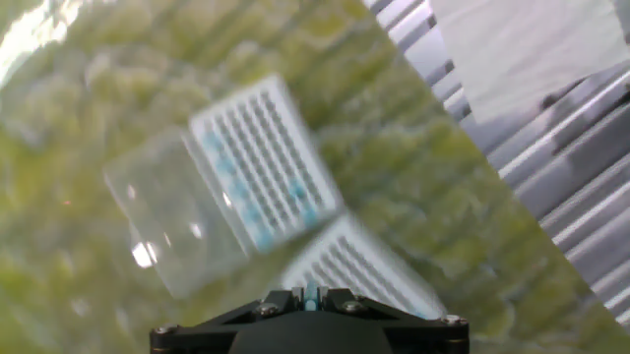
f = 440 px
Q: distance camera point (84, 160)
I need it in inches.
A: Roughly 16.7 inches from the viewpoint.
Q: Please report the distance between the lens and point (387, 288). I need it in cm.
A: Maybe 36.0 centimetres.
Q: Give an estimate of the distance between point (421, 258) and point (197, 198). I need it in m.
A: Best guess: 0.219 metres.
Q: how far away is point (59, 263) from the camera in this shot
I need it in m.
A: It's roughly 0.443 metres from the lens.
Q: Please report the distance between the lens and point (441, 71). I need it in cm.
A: It's roughly 39.2 centimetres from the lens.
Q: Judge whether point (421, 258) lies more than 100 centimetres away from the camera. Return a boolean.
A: false
